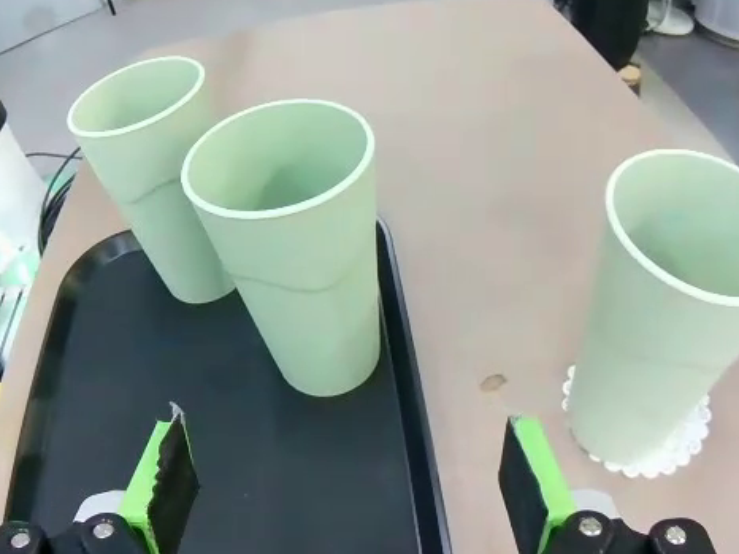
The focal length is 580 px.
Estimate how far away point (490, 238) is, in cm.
41.4
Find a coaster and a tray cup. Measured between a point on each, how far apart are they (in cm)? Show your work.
Coaster: at (684, 445), depth ~ 28.3 cm
Tray cup: at (278, 180), depth ~ 30.4 cm
Difference across the image ~ 27.6 cm
Depth difference = 30.4 - 28.3 = 2.1 cm
Distance = sqrt(difference across the image**2 + depth difference**2) = sqrt(27.6**2 + 2.1**2) = 27.7 cm
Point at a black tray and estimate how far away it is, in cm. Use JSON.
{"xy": [317, 521], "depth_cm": 28.8}
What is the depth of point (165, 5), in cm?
334.4
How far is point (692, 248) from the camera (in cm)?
24.1
